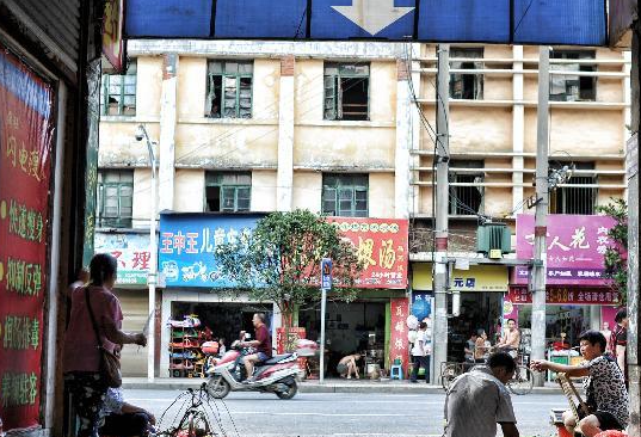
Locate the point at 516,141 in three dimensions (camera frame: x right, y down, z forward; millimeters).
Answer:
(6206, -2442, 31652)

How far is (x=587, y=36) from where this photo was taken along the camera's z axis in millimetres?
11533

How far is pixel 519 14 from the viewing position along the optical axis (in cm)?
1178

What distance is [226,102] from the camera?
104ft

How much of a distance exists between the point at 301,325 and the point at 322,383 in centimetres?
508

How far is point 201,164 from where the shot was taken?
31.1 m

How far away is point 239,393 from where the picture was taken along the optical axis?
75.4 ft

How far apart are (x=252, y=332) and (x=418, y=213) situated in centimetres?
637

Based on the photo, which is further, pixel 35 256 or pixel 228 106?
pixel 228 106

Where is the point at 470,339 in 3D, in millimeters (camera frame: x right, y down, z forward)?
(4685, 3775, 31013)

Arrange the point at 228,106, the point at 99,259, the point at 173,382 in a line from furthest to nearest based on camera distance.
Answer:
1. the point at 228,106
2. the point at 173,382
3. the point at 99,259

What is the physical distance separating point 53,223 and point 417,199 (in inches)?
901

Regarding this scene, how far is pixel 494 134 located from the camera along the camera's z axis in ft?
105

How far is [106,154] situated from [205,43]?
461 cm

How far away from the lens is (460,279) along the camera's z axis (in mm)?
30667

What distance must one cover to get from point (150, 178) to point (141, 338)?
2367 centimetres

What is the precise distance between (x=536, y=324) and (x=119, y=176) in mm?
13789

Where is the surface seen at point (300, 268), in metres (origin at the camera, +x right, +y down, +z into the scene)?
(-0.54, 1.33, 26.93)

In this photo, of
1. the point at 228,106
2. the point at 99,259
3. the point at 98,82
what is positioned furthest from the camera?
the point at 228,106

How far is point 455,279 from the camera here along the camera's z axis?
30.6m

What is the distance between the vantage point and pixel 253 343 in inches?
846

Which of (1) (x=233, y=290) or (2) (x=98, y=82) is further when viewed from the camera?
(1) (x=233, y=290)

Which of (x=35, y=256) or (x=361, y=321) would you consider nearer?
(x=35, y=256)
